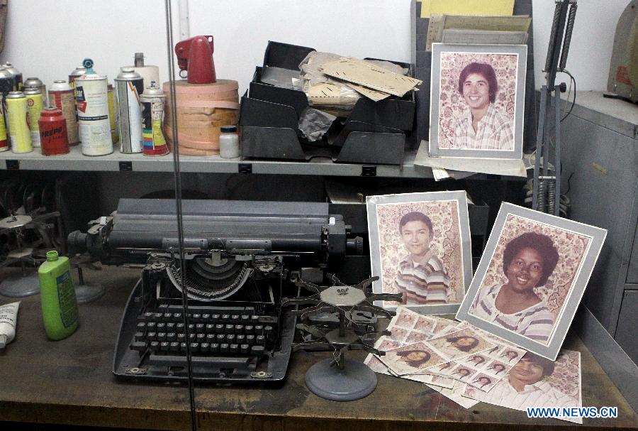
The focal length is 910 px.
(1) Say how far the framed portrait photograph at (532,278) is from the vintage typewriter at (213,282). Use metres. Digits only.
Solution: 0.63
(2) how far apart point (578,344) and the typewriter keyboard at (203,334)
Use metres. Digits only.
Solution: 0.72
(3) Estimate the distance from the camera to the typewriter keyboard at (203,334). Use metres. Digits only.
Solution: 1.70
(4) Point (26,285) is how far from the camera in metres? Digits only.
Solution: 1.75
